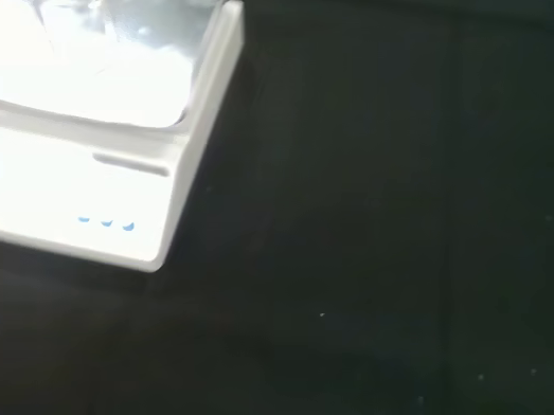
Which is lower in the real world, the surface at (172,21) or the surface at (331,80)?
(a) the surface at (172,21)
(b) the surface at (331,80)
b
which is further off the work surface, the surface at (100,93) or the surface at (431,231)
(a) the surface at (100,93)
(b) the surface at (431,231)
a
